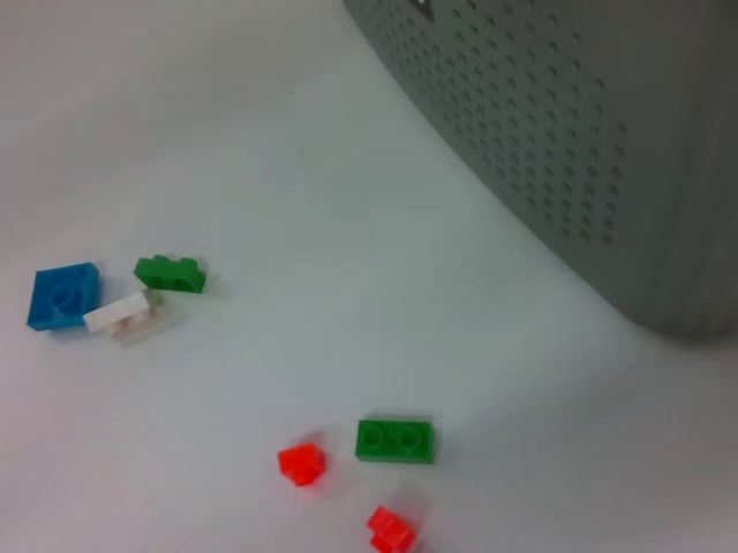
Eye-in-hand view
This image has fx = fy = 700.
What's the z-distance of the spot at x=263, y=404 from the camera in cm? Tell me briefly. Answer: Looks like 32.1 centimetres.
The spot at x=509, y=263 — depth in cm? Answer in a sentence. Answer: It's about 32.3 centimetres away.
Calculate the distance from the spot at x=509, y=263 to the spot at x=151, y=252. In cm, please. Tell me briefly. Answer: About 18.9 centimetres.
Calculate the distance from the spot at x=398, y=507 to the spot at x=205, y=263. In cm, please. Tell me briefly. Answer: About 16.2 centimetres, straight-line.
